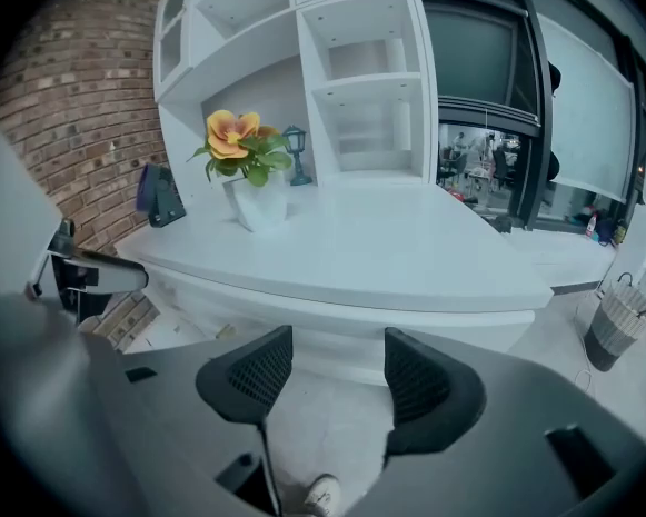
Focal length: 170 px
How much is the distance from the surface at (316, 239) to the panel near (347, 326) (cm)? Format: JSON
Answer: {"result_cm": 8.9}
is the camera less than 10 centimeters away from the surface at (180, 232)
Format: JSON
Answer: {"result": false}
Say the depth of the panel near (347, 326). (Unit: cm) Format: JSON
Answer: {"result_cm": 11.5}
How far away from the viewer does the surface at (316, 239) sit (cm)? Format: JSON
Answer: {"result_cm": 16.8}
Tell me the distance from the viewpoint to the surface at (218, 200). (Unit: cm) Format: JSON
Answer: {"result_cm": 52.2}
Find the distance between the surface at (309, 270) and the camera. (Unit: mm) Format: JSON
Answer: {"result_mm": 127}
